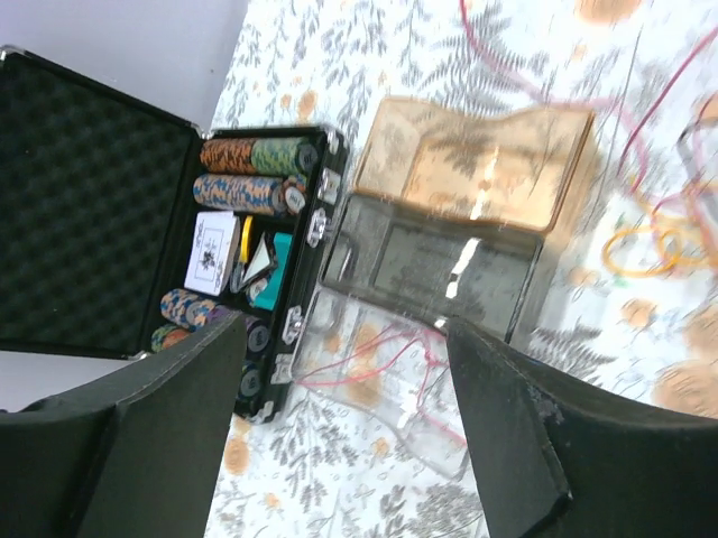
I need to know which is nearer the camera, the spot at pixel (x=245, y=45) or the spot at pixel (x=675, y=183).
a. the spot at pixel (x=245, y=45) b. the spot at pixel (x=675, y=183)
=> b
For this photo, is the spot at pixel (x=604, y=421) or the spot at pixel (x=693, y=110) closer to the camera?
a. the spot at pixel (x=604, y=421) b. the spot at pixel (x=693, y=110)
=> a
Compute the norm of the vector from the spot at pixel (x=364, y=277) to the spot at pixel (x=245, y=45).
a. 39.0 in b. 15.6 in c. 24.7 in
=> b
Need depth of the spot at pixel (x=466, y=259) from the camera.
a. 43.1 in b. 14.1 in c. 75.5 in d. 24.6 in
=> b
